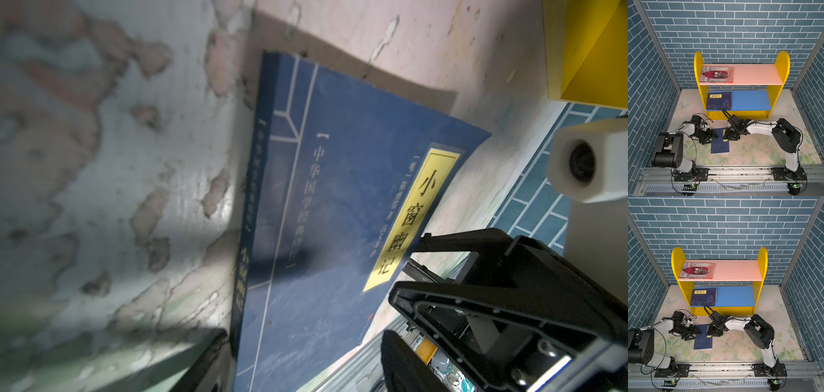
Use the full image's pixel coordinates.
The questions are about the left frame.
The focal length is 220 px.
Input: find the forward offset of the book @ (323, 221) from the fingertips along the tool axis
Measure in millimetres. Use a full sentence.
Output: Depth-wise, along the approach, the book @ (323, 221) lies in front of the fingers by 10 millimetres.
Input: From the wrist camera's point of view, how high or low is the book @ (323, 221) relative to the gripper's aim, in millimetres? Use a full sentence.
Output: To line the gripper up with the book @ (323, 221) in its own frame, it must move 49 millimetres up.
